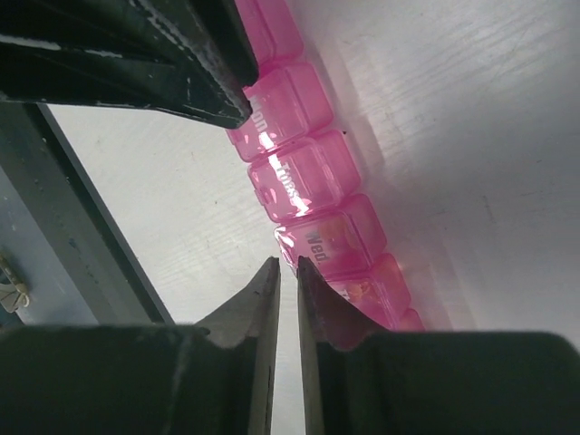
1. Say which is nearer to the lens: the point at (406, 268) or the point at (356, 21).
the point at (356, 21)
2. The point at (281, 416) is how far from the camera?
27.4 centimeters
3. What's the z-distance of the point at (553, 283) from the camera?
12.1 centimeters
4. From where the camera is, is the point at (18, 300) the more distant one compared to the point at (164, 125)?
yes
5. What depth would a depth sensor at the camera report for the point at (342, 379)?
5.0 centimeters
